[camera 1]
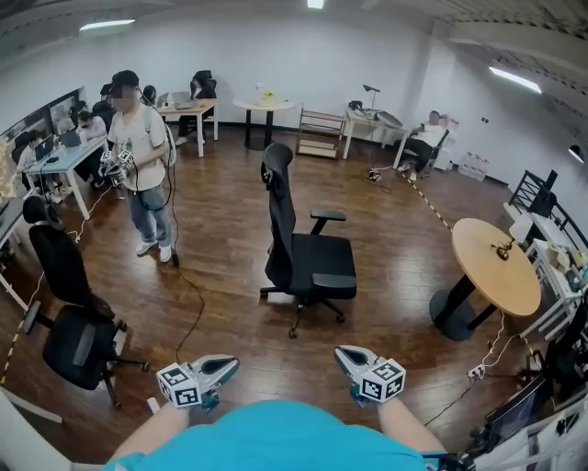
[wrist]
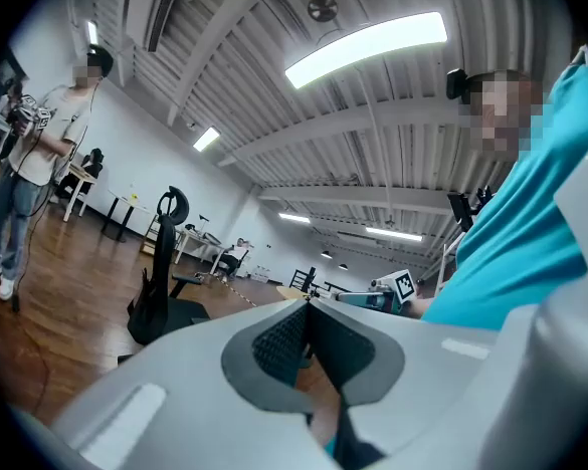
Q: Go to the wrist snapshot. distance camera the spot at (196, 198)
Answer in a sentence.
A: From the lens, the spot at (196, 198) is about 12.0 feet away.
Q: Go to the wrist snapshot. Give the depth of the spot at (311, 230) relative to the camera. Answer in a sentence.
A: From the look of it, the spot at (311, 230) is 18.5 feet from the camera.
